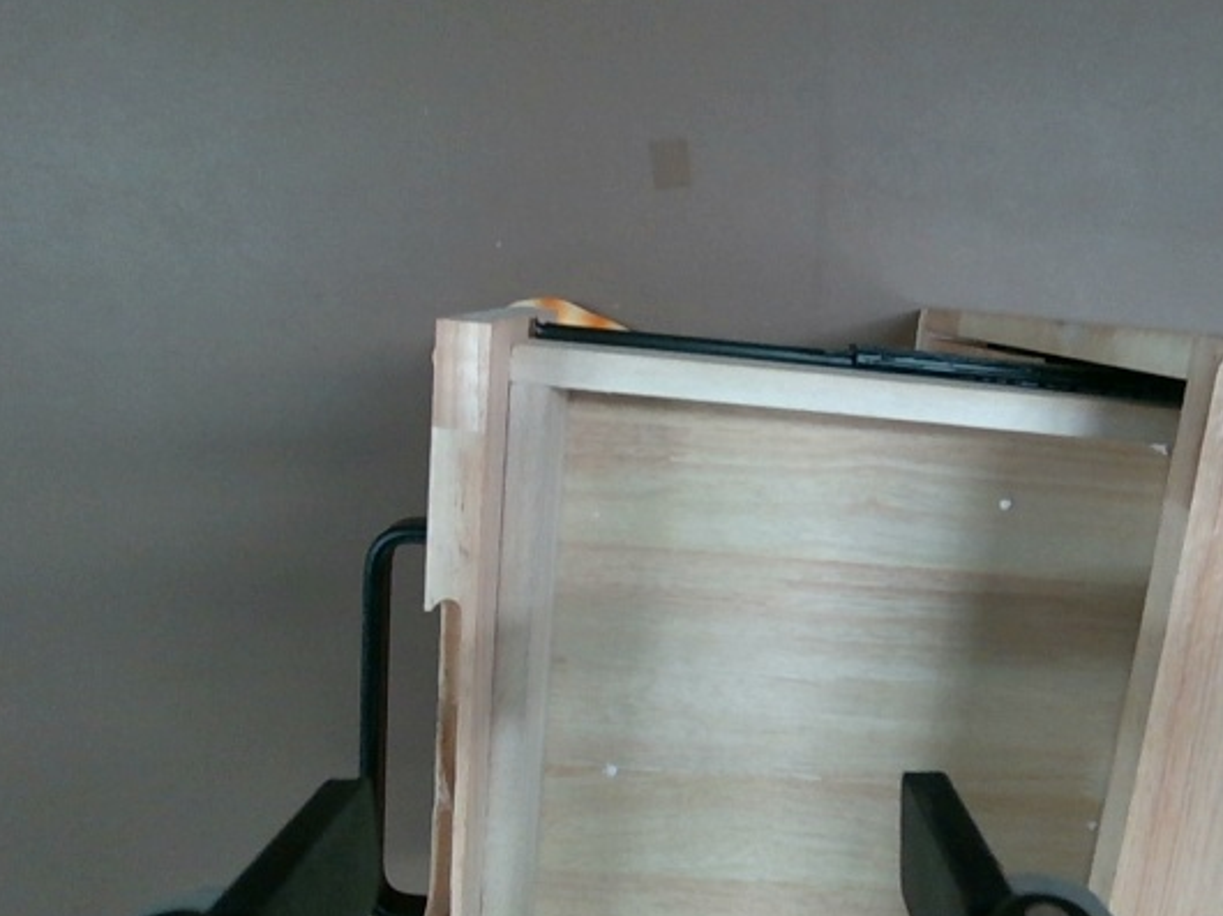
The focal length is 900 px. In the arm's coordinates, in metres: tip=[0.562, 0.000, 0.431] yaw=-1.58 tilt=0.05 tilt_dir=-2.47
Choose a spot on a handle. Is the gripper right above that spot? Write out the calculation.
Handle: at (398, 907)
Going straight down, the gripper lands at: (652, 481)
Gap right in the picture ≈ -0.104 m
Gap up in the picture ≈ -0.160 m
Picture right, in the arm's axes = (cos(yaw), sin(yaw)) = (cos(-1.58), sin(-1.58)) = (-0.009, -1.000)
Picture up, in the arm's axes = (-sin(yaw), cos(yaw)) = (1.000, -0.009)
Move = gap right × picture right + gap up × picture up = -0.104 × (-0.009, -1.000) + (-0.160) × (1.000, -0.009) = (-0.159, 0.105) m
Target = tip + move = (0.562, 0.000) + (-0.159, 0.105) = (0.403, 0.105) m
Distance to move = √((-0.159)² + 0.105²) = 0.191 m
Lined up (within 0.02 m)? 0.191 ≥ 0.02, so no
